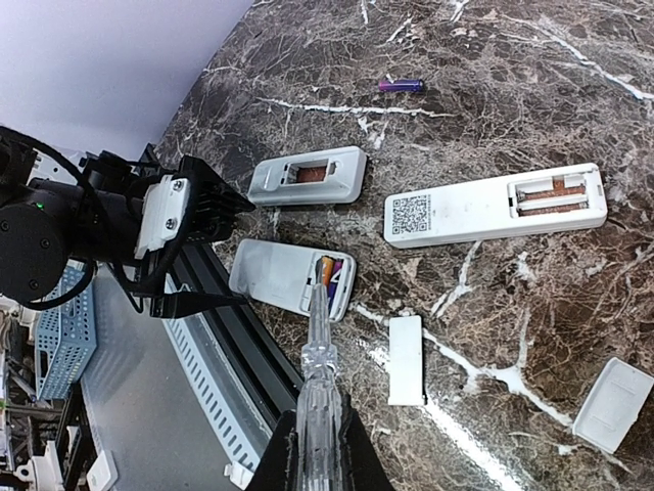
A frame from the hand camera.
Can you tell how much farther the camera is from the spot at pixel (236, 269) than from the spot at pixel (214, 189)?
129 mm.
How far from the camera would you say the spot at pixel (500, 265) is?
203 mm.
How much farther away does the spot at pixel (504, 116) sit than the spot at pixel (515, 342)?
39 mm.
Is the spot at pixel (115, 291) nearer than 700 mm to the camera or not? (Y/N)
Y.
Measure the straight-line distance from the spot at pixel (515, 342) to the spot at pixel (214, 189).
206 mm.
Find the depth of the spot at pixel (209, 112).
516 mm.
